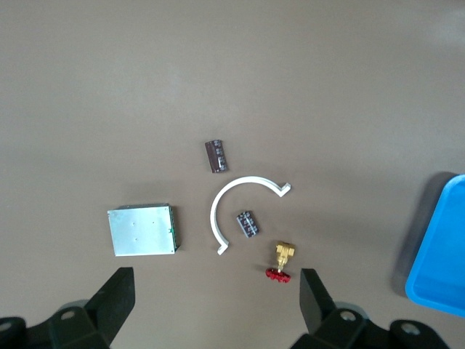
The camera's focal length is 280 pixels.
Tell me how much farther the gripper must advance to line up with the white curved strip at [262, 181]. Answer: 38 cm.
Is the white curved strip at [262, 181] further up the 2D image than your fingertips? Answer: Yes.
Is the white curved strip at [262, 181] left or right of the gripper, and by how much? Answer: About 6 cm right.
